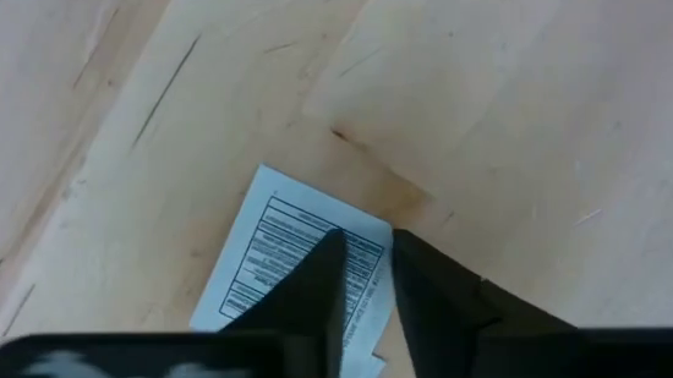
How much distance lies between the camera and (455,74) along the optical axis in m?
0.090

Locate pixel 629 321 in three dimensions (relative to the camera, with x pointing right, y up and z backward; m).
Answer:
(0.070, -0.031, -0.094)

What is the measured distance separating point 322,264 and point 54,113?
7.7 centimetres

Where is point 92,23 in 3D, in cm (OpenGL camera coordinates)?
(-5.9, 4.0, -9.5)

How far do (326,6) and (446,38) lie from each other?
0.028 meters

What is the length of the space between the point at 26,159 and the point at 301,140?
71 mm

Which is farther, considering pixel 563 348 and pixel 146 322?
pixel 146 322

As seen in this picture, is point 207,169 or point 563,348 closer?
point 563,348

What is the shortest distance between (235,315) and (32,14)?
8.9 centimetres

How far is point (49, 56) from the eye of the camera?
9.7 centimetres

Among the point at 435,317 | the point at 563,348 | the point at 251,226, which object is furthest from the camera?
the point at 251,226

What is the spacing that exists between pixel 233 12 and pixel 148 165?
0.138 ft

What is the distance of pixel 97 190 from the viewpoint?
101mm

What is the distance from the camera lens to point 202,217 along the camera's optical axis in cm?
9.9

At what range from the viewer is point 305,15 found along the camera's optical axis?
9.1 cm

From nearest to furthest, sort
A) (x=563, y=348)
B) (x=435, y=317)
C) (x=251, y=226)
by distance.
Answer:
(x=563, y=348) < (x=435, y=317) < (x=251, y=226)

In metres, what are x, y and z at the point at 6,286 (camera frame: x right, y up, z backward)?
(-0.087, -0.026, -0.106)

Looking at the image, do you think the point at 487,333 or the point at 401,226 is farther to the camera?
the point at 401,226

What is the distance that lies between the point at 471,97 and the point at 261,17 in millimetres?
52

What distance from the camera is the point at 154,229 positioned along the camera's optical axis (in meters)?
0.101

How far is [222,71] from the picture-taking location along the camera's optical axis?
0.309 feet

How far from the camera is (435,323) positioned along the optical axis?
0.079 metres

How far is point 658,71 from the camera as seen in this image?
87 millimetres
